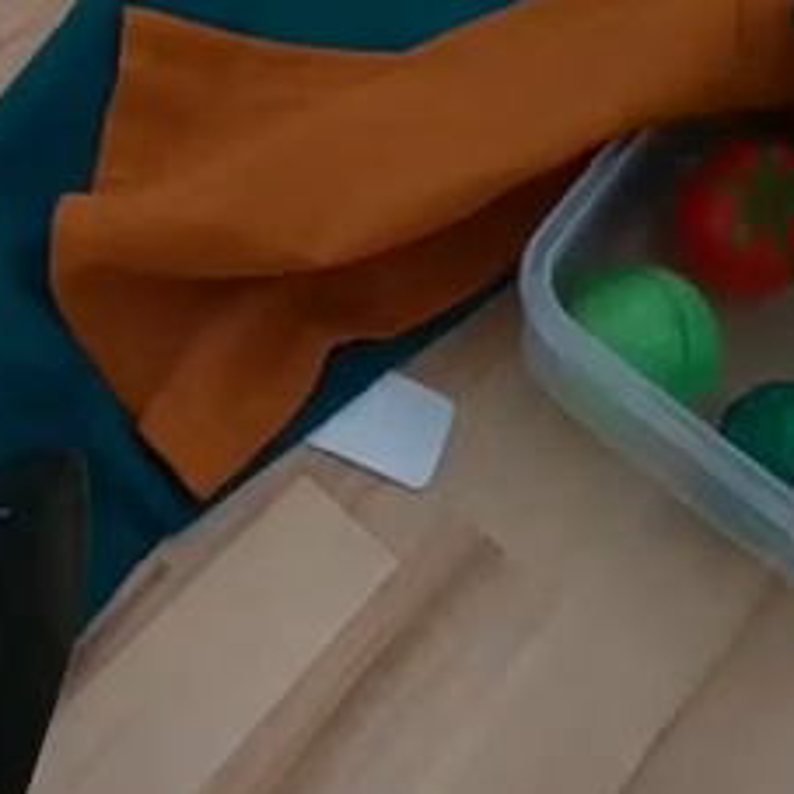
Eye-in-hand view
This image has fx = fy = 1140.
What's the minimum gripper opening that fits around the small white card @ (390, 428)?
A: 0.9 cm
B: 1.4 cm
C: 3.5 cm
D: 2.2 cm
C
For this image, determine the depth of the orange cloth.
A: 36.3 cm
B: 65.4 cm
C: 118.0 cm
A
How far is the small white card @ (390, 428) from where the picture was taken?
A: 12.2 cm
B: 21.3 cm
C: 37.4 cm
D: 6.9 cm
C
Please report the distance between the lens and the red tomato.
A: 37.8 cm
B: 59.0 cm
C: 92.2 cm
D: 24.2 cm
A
